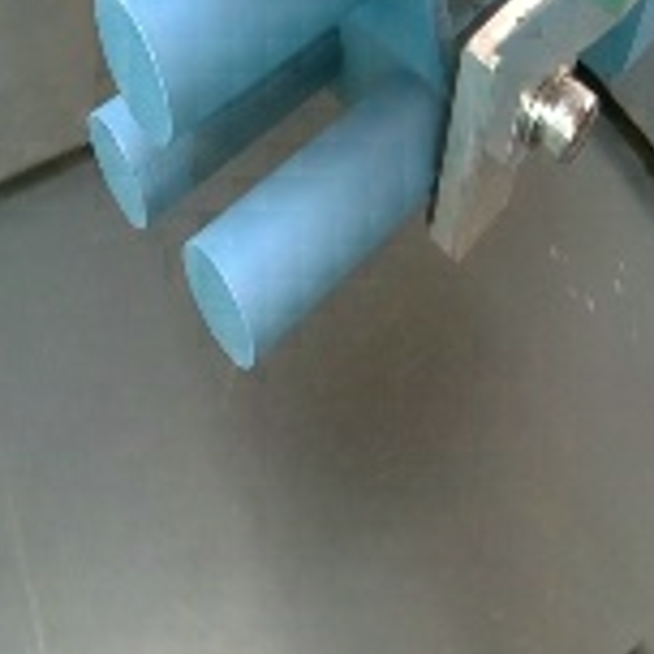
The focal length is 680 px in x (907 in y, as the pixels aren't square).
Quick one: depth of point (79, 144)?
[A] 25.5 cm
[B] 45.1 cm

[A] 25.5 cm

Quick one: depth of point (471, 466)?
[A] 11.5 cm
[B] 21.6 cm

[B] 21.6 cm

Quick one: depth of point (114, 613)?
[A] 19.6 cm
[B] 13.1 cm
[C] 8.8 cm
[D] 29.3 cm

[A] 19.6 cm

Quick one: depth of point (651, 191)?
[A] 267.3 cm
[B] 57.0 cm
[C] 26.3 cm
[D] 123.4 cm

[C] 26.3 cm

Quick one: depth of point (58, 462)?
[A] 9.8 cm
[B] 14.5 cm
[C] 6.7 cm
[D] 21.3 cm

[D] 21.3 cm

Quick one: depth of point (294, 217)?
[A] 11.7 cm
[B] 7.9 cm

[A] 11.7 cm

